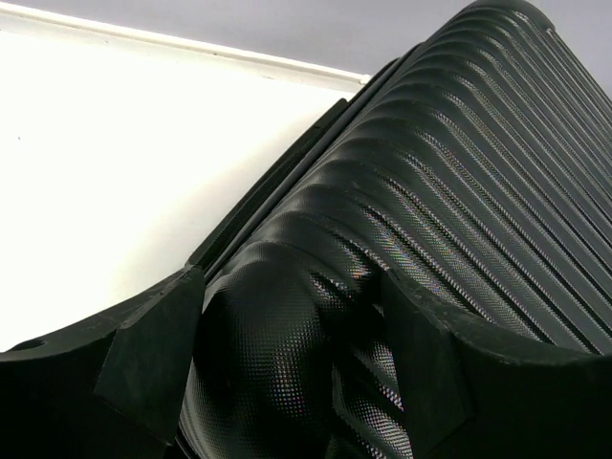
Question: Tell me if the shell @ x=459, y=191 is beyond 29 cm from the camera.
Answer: no

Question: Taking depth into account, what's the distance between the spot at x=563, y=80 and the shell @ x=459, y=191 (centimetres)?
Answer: 18.8

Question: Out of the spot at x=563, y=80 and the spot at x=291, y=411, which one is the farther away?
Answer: spot at x=563, y=80

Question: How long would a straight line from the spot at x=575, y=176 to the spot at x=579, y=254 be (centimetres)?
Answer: 6.1

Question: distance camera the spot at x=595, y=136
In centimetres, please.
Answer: 28.3

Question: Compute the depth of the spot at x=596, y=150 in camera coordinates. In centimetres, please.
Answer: 27.6

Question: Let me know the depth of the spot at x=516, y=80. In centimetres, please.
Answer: 24.0

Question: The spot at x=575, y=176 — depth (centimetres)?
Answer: 25.1

